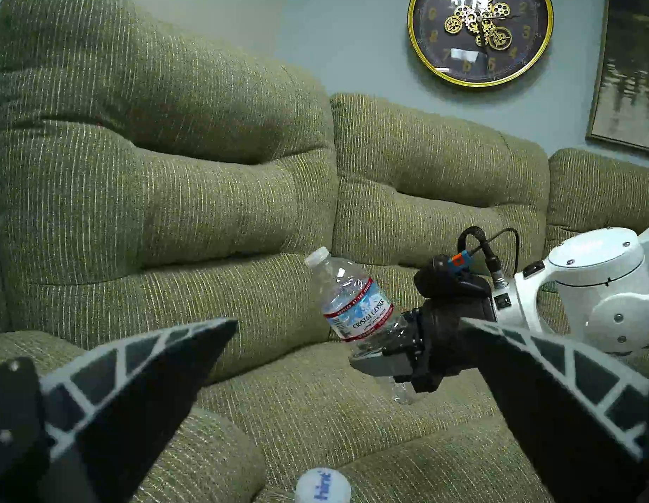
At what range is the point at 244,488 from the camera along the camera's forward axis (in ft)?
0.937

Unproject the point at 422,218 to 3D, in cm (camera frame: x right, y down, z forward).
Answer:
(26.3, -8.7, 90.5)

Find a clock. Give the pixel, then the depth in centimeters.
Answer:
(480,16), 123.7 centimeters

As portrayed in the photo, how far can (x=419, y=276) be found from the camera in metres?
0.332

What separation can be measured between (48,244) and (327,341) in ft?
2.030

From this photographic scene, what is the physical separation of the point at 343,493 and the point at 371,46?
1643 mm

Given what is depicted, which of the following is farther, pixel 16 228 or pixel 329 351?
pixel 329 351

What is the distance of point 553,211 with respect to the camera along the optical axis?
971mm

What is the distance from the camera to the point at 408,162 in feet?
2.980

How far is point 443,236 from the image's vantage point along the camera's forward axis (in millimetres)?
911

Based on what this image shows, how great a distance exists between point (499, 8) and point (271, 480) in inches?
66.88

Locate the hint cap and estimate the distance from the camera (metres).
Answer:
(320,492), 0.201 metres

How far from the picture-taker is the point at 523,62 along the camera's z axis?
121.9 cm

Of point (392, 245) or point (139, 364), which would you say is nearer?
point (139, 364)

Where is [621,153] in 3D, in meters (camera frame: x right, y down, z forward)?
(1.214, -0.391, 1.182)

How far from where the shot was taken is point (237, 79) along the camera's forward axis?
0.633 meters

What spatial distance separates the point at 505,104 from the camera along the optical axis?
1.308 meters

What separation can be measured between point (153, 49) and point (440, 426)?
30.13 inches
